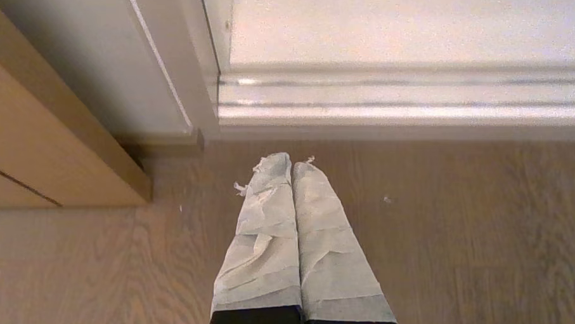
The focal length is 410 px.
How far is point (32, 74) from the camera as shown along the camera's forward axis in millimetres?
353

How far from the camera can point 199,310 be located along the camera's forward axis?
2.118ft

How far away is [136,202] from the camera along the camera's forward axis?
67.4 cm

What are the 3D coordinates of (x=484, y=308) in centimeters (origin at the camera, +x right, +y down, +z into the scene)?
(30.9, 23.1, 66.3)

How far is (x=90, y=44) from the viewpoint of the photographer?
46.6cm

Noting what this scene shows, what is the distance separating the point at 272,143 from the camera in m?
0.754

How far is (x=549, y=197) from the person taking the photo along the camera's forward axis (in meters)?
0.737

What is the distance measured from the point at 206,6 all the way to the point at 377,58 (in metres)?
0.311

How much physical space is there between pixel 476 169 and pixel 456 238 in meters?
0.133

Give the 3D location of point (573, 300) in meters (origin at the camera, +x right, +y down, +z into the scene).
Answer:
(0.447, 0.219, 0.674)

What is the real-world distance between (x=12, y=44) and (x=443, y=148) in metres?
0.671

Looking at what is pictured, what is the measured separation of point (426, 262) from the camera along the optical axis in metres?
0.686

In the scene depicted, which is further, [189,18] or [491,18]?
[491,18]

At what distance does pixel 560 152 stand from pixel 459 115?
21.1cm

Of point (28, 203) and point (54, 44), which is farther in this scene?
point (28, 203)

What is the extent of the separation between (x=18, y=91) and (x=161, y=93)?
9.57 inches

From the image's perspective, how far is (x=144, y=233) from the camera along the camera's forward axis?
2.263 feet

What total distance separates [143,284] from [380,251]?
0.398 meters

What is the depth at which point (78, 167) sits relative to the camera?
51.4 centimetres

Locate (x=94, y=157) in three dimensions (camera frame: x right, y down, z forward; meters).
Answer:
(-0.237, -0.006, 0.486)
